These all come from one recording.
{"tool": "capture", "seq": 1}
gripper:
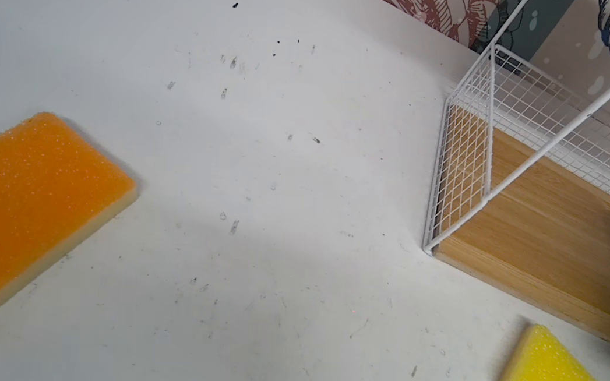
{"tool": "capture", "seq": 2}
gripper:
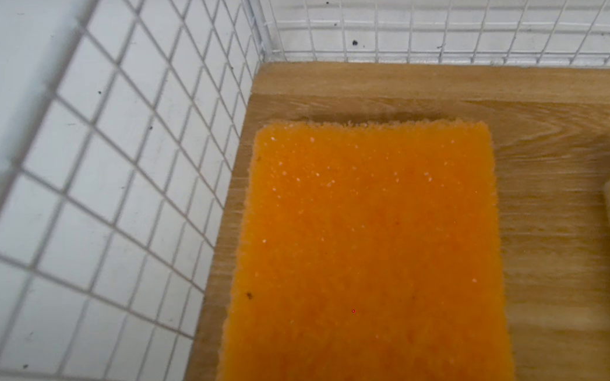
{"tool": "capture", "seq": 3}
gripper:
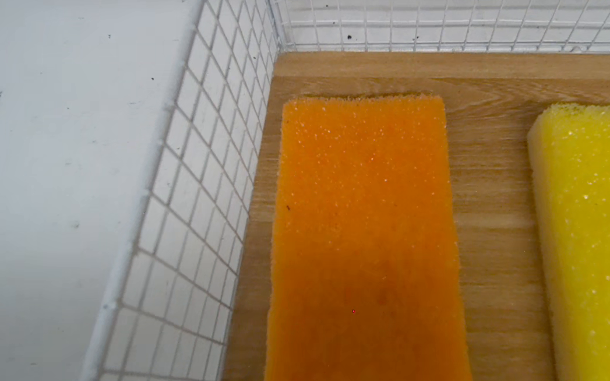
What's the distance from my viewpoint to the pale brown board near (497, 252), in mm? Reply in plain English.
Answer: The z-distance from the camera to the pale brown board near (497, 252) is 149 mm.
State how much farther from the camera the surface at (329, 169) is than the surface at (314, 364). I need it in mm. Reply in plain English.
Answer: Taking the surface at (314, 364) as the reference, the surface at (329, 169) is farther away by 32 mm.
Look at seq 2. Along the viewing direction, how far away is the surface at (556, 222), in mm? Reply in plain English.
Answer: In camera coordinates, the surface at (556, 222) has a depth of 112 mm.
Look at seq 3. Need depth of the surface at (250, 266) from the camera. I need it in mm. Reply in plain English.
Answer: The depth at the surface at (250, 266) is 166 mm.
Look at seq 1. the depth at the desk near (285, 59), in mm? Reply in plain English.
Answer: Relative to the camera, the desk near (285, 59) sits at a depth of 393 mm.
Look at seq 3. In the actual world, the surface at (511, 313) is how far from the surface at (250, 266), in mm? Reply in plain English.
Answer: The actual distance between the surface at (511, 313) and the surface at (250, 266) is close to 105 mm.
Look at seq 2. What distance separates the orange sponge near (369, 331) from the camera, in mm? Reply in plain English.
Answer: Relative to the camera, the orange sponge near (369, 331) sits at a depth of 87 mm.
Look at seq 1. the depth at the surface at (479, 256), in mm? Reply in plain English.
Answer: The surface at (479, 256) lies at roughly 314 mm from the camera.
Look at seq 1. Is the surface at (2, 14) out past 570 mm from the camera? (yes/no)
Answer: No.
